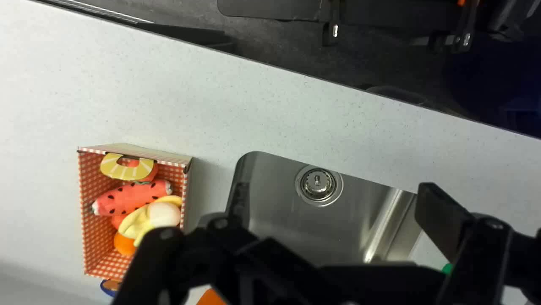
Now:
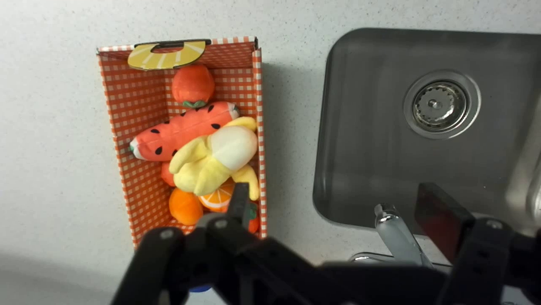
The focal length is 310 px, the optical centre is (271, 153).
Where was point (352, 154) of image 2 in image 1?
[257, 206]
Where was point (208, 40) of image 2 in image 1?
[155, 160]
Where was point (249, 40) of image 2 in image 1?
[181, 166]
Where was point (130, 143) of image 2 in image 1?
[92, 205]
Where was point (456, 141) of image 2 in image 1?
[327, 210]
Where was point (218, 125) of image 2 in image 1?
[156, 197]
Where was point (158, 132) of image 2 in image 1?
[113, 198]
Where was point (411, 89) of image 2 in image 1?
[301, 171]
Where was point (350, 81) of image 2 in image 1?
[261, 159]
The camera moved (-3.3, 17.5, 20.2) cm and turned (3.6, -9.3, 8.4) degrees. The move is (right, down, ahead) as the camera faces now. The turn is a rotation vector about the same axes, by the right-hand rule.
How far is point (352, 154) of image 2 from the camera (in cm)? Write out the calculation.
In image 1: (257, 206)
Lens distortion: small
Corrected for the turn = (257, 206) rotated by (-3.6, 9.3, -8.4) degrees = (317, 225)
Parallax in y = 225 − 154 = 71 px
Pixels from centre = 225 − 153 = 72 px
Depth = (focal length × move down − pixels from centre × move ahead) ÷ parallax = (310 × 17.5 − 72 × 20.2) ÷ 71 = (5425 − 1454.4) ÷ 71 = 3970.6 ÷ 71 = 55.9 cm
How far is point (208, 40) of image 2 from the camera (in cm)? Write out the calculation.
In image 1: (155, 160)
Lens distortion: small
Corrected for the turn = (155, 160) rotated by (-3.6, 9.3, -8.4) degrees = (212, 191)
Parallax in y = 191 − 40 = 151 px
Pixels from centre = 191 − 153 = 38 px
Depth = (focal length × move down − pixels from centre × move ahead) ÷ parallax = (310 × 17.5 − 38 × 20.2) ÷ 151 = (5425 − 767.6) ÷ 151 = 4657.4 ÷ 151 = 30.8 cm
